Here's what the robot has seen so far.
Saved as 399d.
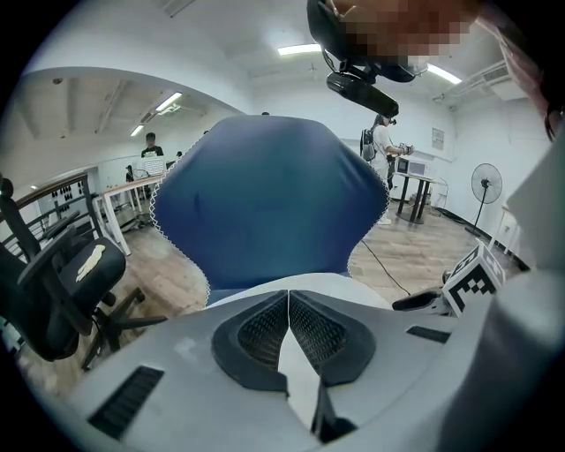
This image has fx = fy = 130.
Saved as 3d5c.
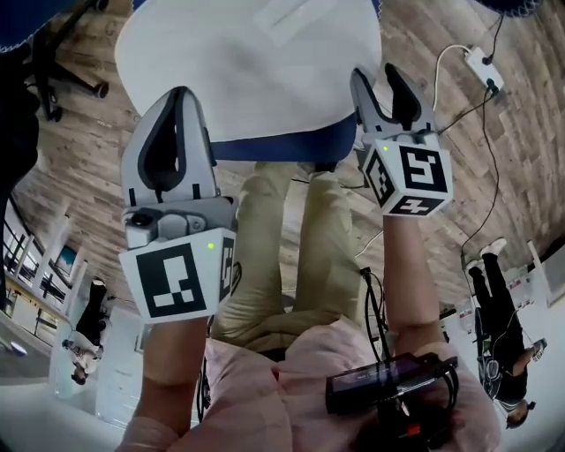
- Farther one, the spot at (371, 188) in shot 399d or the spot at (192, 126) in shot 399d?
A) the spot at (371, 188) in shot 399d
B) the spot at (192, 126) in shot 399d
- B
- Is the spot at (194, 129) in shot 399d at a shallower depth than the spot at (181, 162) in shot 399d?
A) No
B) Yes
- A
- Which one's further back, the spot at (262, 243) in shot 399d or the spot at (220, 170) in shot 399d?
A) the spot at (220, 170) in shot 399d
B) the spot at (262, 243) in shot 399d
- B
